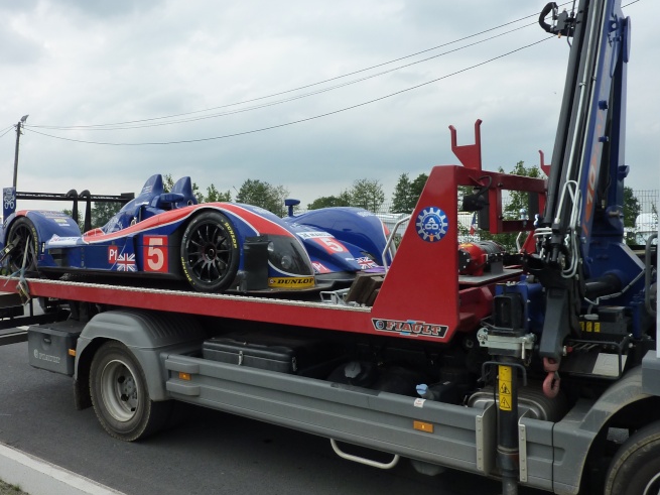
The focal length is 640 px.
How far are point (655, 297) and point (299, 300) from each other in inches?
89.9

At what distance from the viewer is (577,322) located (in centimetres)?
363

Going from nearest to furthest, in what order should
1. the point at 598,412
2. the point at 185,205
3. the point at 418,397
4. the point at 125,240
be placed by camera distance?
the point at 598,412 < the point at 418,397 < the point at 125,240 < the point at 185,205

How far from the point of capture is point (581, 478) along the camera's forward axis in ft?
11.0

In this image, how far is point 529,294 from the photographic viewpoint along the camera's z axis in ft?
12.4

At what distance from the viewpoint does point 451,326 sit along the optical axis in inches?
140

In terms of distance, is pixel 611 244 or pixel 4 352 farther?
pixel 4 352

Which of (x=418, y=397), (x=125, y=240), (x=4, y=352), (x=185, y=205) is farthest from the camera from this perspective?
(x=4, y=352)

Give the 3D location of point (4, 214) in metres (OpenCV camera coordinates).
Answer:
(-3.82, -0.39, 7.48)

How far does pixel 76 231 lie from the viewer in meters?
7.05

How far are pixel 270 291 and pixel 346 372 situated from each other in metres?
0.95

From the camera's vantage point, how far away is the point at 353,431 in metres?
4.06

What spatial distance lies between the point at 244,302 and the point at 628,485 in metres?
2.62

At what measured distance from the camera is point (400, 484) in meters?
4.64

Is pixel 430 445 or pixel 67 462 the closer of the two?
pixel 430 445

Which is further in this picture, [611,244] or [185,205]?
[185,205]

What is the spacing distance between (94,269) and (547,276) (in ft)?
14.6

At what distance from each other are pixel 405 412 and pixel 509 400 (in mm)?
634

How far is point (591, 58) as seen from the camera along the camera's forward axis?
378 centimetres

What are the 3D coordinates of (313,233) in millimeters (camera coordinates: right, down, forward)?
(-162, -141, 6438)

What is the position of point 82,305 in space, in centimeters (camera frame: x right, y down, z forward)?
(-258, 61, 665)

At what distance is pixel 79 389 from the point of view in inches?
241

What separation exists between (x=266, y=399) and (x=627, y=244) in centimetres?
302
